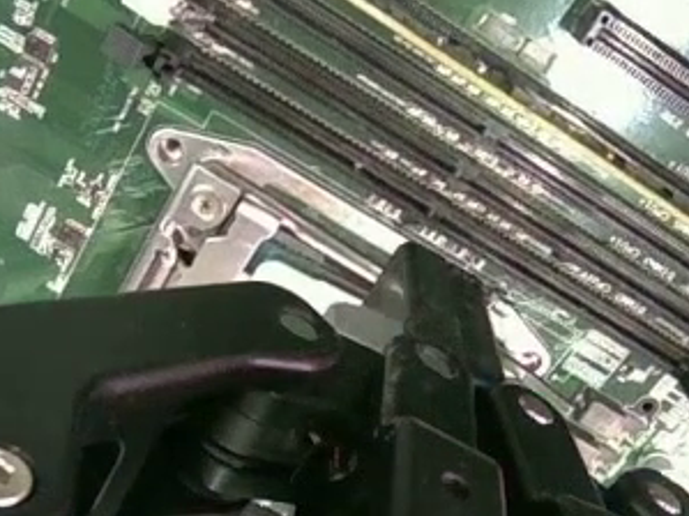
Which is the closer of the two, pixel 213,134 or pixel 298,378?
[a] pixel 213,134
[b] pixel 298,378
[b]

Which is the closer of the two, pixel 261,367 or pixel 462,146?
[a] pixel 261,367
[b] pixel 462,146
[a]

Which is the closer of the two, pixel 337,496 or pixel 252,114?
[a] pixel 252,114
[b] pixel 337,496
[b]

